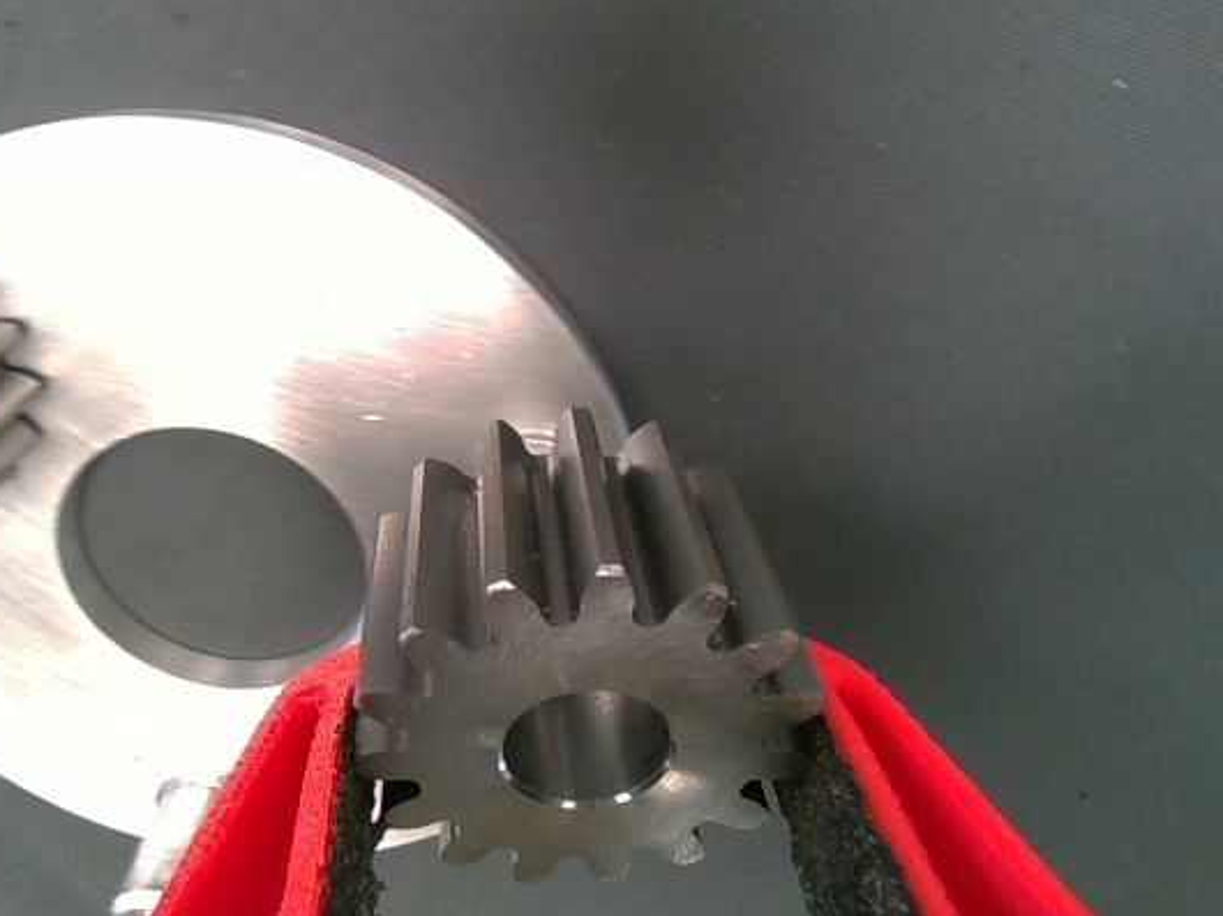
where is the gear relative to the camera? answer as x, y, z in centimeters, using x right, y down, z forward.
0.9, 2.0, 7.7
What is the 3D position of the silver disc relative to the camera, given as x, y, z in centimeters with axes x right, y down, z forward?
-3.8, -2.4, 12.0
